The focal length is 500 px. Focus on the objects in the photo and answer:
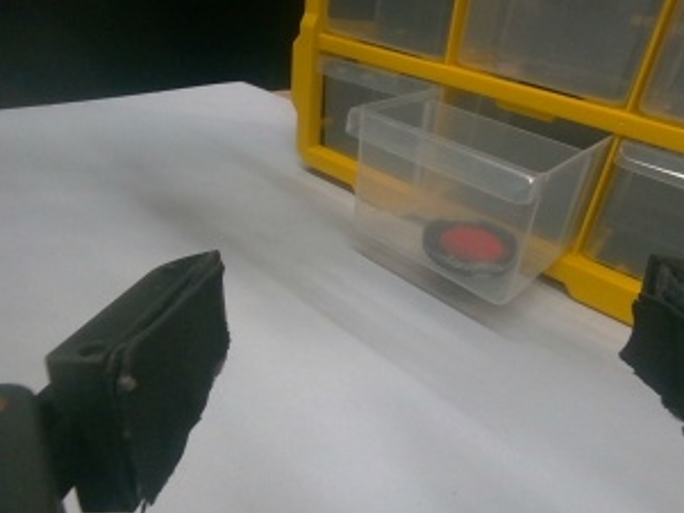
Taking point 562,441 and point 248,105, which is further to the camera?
point 248,105

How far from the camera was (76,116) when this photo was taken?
535mm

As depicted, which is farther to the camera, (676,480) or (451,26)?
(451,26)

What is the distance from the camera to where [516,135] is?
29.0 cm

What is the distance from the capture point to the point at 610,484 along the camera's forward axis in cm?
20.2

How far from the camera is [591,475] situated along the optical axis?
0.674 feet

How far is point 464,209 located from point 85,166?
333 millimetres

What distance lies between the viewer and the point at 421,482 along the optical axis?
0.200 m

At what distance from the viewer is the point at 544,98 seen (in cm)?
29.0

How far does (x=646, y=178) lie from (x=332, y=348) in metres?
0.201

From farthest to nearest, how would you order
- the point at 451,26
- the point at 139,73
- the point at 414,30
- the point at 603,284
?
the point at 139,73
the point at 414,30
the point at 451,26
the point at 603,284

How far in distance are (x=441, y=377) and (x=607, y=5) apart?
8.66 inches

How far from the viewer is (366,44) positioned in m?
0.370

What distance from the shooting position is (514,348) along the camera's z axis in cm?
27.2

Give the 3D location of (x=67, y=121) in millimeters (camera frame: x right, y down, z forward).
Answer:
(-278, -138, 520)

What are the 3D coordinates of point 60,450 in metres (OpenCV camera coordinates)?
(-0.036, 0.025, 0.066)

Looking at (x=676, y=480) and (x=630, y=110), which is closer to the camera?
(x=676, y=480)

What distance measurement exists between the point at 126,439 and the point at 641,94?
0.294 meters

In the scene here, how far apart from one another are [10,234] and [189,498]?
23.9 cm

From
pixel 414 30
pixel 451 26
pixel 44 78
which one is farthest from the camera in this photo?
pixel 44 78

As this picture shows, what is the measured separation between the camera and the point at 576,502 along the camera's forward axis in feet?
0.641

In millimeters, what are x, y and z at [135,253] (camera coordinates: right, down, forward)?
(-132, -2, 327)

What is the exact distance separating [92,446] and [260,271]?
25.6 centimetres
